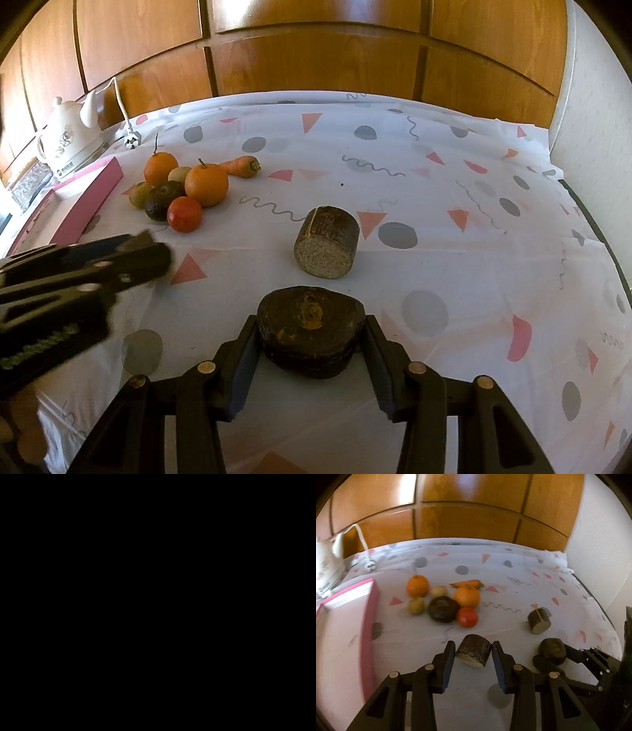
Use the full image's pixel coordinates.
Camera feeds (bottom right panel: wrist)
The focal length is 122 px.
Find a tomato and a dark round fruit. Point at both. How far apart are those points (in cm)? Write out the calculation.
Tomato: pixel (466, 617), depth ≈ 15.6 cm
Dark round fruit: pixel (442, 608), depth ≈ 15.8 cm
Difference across the image ≈ 3.5 cm
Depth difference = 15.8 − 15.6 = 0.2 cm
Total distance = √(difference across the image² + depth difference²) = √(3.5² + 0.2²) = 3.5 cm
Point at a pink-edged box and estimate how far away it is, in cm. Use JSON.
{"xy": [370, 612], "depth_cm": 13.4}
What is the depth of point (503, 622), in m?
0.183
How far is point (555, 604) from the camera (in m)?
0.238
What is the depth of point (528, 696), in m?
0.048
